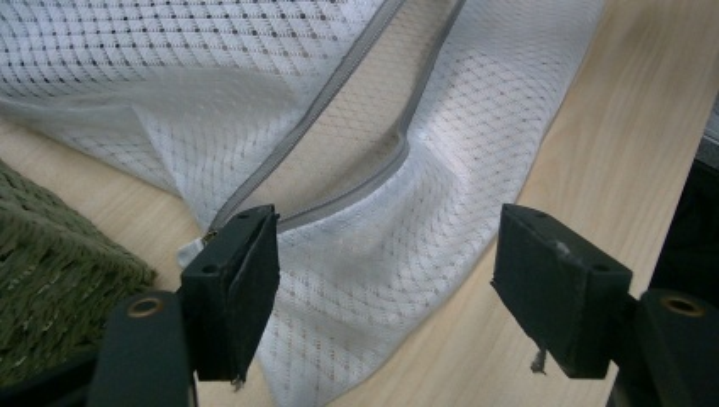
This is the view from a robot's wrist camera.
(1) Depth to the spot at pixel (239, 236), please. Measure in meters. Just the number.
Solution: 0.080
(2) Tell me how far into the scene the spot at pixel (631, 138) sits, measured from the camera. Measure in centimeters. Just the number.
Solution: 20.0
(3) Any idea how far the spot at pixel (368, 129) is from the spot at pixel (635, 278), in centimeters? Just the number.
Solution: 14.4
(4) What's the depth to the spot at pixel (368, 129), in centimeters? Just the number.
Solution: 19.0
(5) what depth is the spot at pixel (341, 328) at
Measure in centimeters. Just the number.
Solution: 14.6
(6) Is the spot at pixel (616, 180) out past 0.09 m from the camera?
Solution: Yes.
